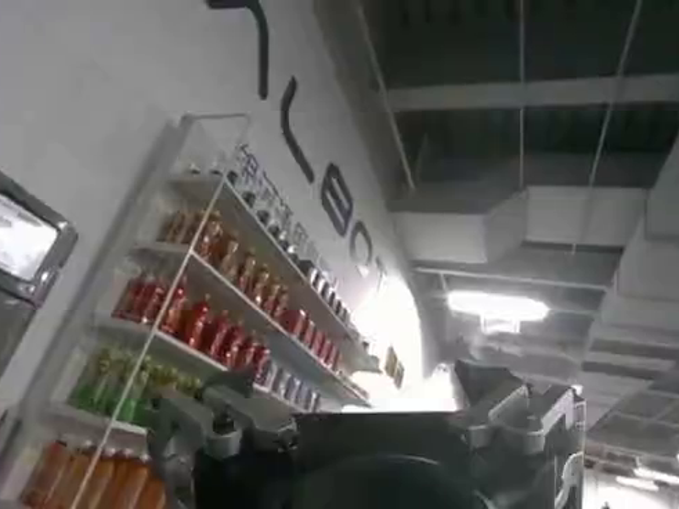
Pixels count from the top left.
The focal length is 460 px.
point (444, 75) depth value - 3.90 meters
real distance point (274, 155) to point (510, 76) - 2.10 meters
depth at point (79, 271) - 1.65 meters
distance camera to point (510, 76) - 3.65 meters
depth to point (349, 166) - 3.92 meters
point (274, 155) z distance from camera - 2.84 meters
